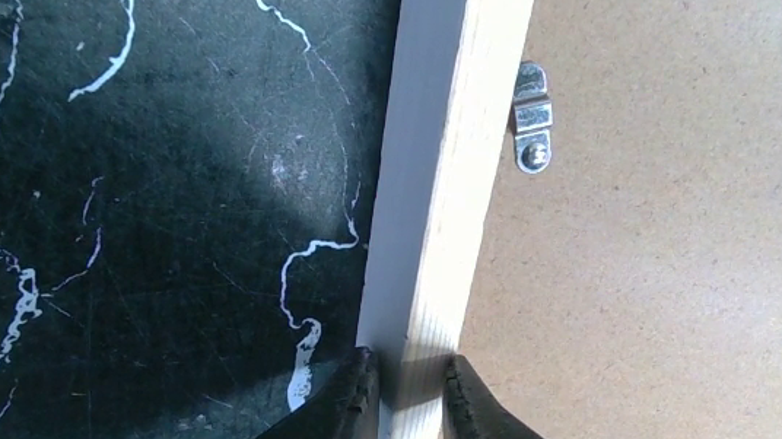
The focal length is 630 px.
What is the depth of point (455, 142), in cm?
11.9
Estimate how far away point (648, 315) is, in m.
0.175
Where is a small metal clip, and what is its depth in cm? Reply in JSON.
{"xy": [531, 101], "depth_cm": 13.4}
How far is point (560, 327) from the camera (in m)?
0.169
